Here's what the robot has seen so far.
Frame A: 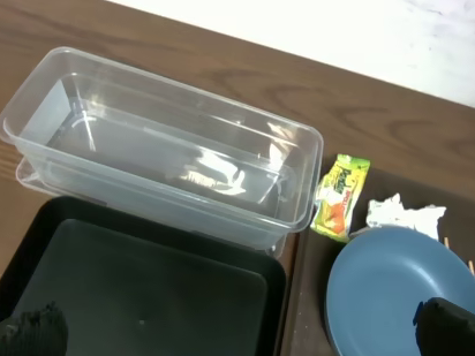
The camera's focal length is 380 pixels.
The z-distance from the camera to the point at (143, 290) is sixteen inches.
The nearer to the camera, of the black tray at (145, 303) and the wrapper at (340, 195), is the black tray.
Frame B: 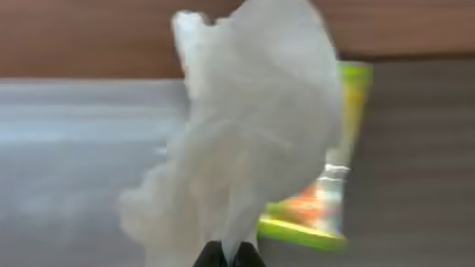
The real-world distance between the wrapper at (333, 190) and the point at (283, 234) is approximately two inches.
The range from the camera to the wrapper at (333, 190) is ten inches.
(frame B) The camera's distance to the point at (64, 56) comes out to twelve inches.
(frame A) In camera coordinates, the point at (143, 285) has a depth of sixteen inches.
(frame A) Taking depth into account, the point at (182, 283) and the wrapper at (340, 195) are nine inches apart.
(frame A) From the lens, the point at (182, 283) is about sixteen inches away.
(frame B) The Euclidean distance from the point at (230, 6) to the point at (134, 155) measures six inches.
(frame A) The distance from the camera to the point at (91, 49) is twenty-two inches.
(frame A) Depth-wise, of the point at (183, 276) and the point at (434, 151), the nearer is the point at (183, 276).
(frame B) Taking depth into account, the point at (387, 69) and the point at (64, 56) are ten inches apart.
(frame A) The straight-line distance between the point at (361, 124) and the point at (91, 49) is seventeen inches.
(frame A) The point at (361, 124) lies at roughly twenty-three inches from the camera.
